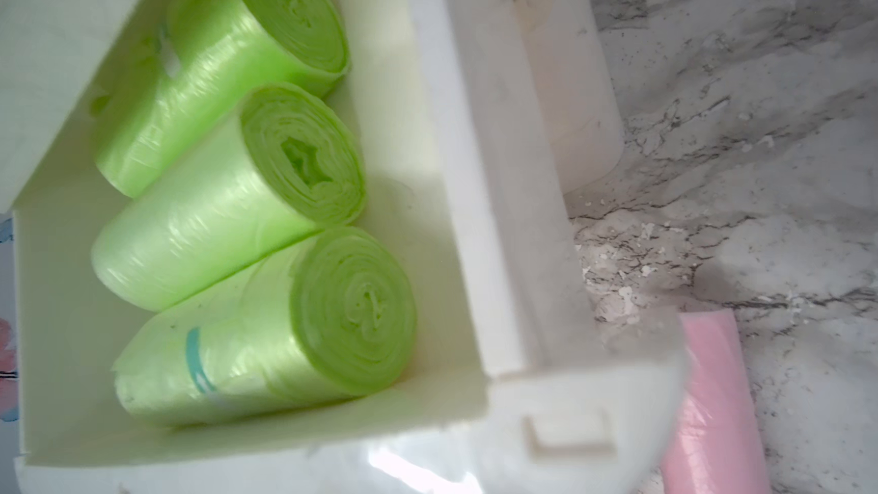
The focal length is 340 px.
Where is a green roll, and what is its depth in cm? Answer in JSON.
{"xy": [266, 183], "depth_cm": 10.2}
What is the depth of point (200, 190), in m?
0.110
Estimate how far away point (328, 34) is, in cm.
13.1
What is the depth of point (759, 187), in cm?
20.5
